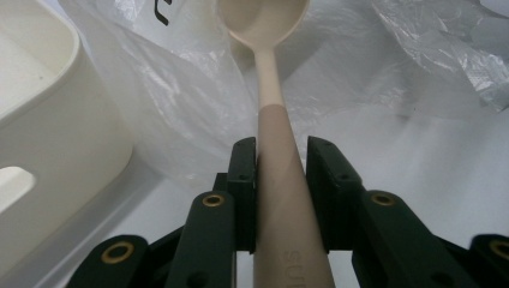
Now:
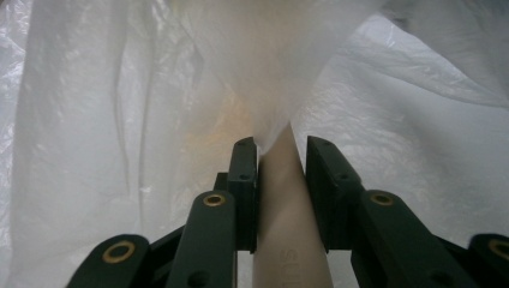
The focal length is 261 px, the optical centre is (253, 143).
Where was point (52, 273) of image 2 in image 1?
[154, 95]
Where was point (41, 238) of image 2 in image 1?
[140, 81]
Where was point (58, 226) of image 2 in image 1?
[148, 75]
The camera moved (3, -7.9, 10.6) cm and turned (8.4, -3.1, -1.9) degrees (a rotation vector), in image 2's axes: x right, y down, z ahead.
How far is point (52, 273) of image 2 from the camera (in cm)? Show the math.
Match in image 1: (154, 95)
Lens distortion: small
With the camera's turn undone = (154, 95) rotated by (-8.4, 3.1, 1.9) degrees = (172, 131)
Disparity in y = 131 − 273 = -142 px
Pixels from centre = 131 − 143 = -12 px
Depth = (focal length × move down − pixels from centre × move ahead) / disparity = (261 × (-7.9) − (-12) × 10.6) / (-142) = (-2061.9 − (-127.2)) / (-142) = -1934.7 / (-142) = 13.6 cm
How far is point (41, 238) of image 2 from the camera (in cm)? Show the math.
Match in image 1: (140, 81)
Lens distortion: small
With the camera's turn undone = (140, 81) rotated by (-8.4, 3.1, 1.9) degrees = (160, 118)
Disparity in y = 118 − 238 = -120 px
Pixels from centre = 118 − 143 = -25 px
Depth = (focal length × move down − pixels from centre × move ahead) / disparity = (261 × (-7.9) − (-25) × 10.6) / (-120) = (-2061.9 − (-265)) / (-120) = -1796.9 / (-120) = 15.0 cm
